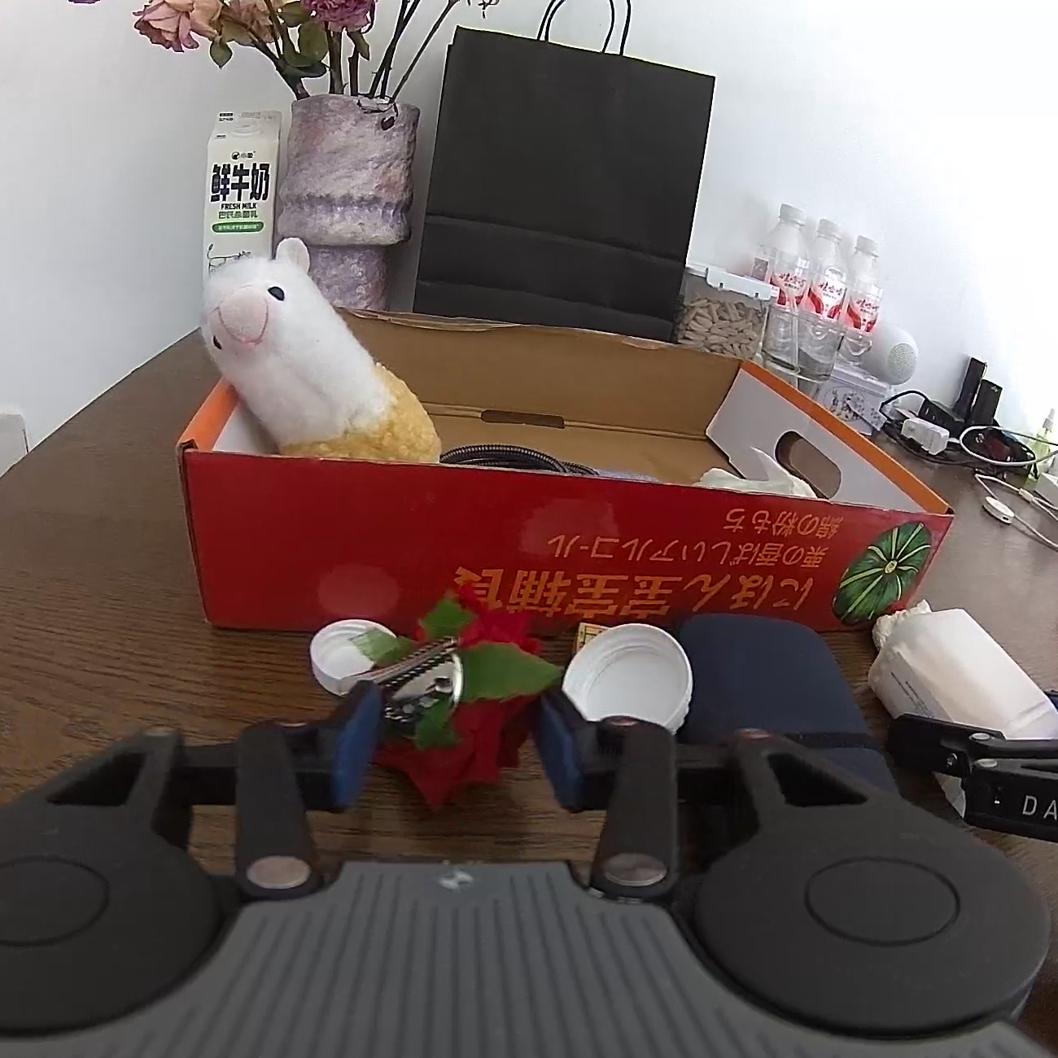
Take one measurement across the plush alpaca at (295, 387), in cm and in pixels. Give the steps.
True span: about 4.7 cm
Endpoints: (256, 417), (358, 341)
Span in pixels = sqrt((358 - 256)^2 + (417 - 341)^2) = 127 px
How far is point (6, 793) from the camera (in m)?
0.134
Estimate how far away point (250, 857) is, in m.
0.062
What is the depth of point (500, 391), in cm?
40.6
